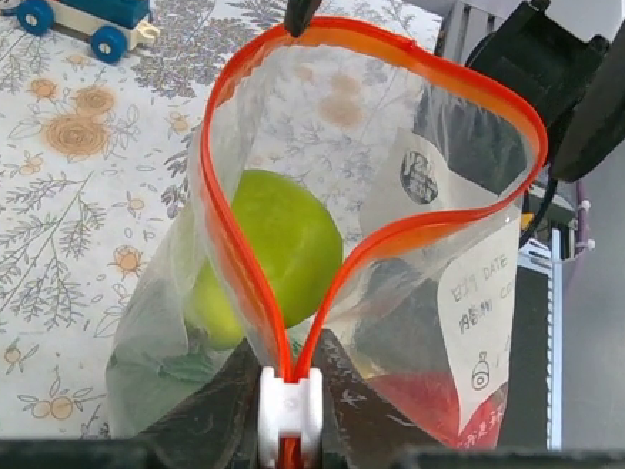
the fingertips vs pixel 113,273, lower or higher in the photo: lower
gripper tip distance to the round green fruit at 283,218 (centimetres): 10.1
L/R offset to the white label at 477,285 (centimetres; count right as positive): +6.0
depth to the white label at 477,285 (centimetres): 20.2
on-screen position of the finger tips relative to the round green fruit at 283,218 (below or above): below
